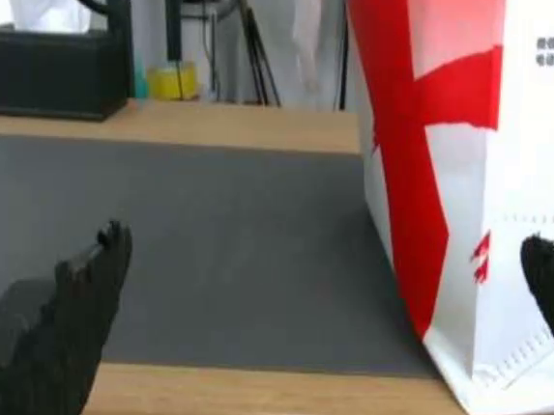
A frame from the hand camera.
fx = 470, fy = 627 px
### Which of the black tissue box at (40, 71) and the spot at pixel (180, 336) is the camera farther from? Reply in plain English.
The black tissue box at (40, 71) is deeper.

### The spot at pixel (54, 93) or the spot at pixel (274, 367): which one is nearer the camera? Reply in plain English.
The spot at pixel (274, 367) is closer to the camera.

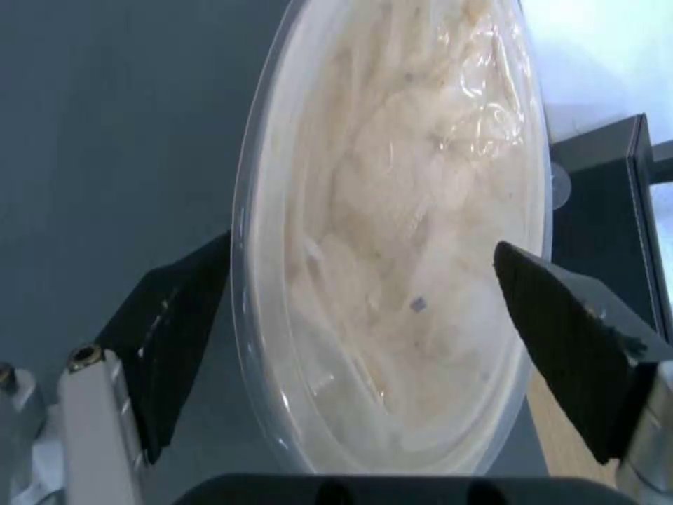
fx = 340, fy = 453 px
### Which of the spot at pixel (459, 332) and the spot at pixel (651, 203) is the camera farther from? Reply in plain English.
The spot at pixel (651, 203) is deeper.

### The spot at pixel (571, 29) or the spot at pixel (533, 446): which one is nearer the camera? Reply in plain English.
The spot at pixel (533, 446) is closer to the camera.

